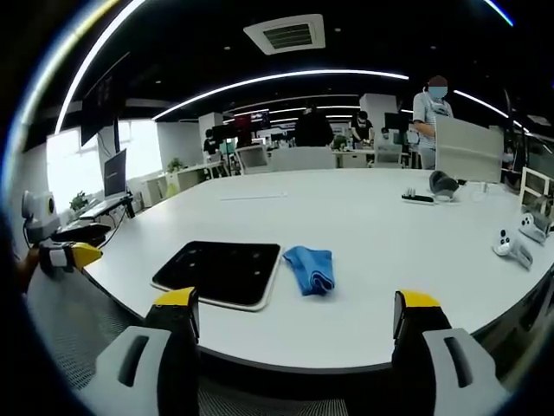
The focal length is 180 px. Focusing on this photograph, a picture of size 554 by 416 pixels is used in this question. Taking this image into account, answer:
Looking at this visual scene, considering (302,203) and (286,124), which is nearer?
(302,203)

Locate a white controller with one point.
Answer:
(507, 247)

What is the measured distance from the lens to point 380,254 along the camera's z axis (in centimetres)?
28.2

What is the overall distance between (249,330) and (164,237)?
0.40m

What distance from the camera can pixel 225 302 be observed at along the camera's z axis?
0.21m

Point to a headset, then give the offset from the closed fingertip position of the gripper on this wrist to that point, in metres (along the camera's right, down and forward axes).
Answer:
(441,185), offset (0.550, -0.142, 0.359)

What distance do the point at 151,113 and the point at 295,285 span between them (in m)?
6.24

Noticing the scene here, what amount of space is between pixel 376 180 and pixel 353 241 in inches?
22.96

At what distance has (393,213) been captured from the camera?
0.43 meters

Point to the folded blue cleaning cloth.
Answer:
[311, 269]

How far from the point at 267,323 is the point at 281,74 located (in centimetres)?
478.6

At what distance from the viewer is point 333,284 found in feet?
0.67

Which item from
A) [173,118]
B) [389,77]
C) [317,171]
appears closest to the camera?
[317,171]

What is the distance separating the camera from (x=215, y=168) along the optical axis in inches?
173.41

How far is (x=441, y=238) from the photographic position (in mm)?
279

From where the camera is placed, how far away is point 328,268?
0.23 metres

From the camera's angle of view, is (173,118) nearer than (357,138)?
No

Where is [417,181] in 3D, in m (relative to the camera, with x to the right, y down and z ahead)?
(0.647, -0.135, 0.739)

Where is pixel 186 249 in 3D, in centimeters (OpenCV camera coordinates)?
(-23.0, 9.1, 35.5)

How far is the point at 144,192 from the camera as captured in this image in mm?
3774
